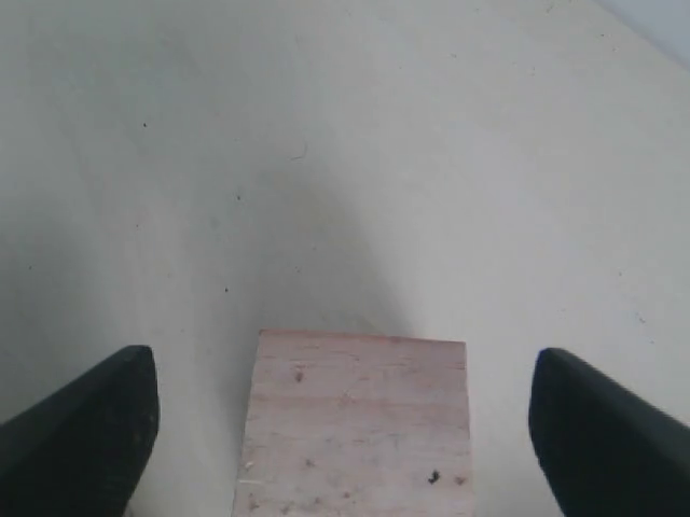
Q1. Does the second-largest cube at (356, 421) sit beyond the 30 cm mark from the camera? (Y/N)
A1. N

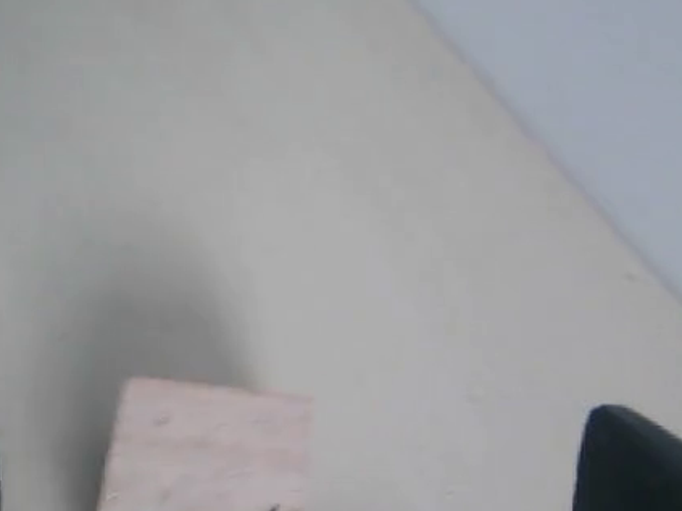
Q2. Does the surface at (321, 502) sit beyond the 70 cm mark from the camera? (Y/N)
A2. N

